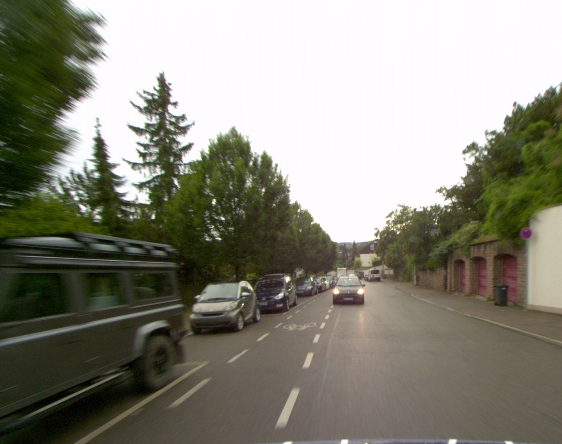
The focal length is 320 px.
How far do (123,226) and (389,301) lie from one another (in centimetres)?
1434

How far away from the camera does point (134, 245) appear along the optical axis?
15959mm

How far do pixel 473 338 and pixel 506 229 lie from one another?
6.39 meters

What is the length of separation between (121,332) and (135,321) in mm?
417

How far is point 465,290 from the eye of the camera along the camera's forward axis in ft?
60.4

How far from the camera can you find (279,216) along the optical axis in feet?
59.8

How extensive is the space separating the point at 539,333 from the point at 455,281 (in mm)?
13591

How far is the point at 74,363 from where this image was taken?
3.68 m

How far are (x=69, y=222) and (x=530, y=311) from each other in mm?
18219

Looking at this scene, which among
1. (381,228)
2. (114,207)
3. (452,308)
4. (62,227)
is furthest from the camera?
(381,228)

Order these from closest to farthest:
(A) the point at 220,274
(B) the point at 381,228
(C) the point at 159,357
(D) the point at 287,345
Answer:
(C) the point at 159,357, (D) the point at 287,345, (A) the point at 220,274, (B) the point at 381,228

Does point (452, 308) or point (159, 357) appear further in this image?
point (452, 308)

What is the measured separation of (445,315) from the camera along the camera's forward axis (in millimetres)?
11222

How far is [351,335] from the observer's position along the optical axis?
809 centimetres

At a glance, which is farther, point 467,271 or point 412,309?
point 467,271

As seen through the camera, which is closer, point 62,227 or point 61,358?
point 61,358

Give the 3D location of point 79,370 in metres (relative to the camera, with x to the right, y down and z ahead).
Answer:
(-2.12, 1.63, 3.74)

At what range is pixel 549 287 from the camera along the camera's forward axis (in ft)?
29.4

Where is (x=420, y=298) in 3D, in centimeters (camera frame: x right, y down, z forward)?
(900, 481, 1878)

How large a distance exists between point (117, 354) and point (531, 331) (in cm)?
916

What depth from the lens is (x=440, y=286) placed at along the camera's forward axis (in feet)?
73.8

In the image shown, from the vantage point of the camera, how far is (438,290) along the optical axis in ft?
76.0

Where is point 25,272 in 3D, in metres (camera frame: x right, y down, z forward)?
(-2.37, 0.53, 3.58)
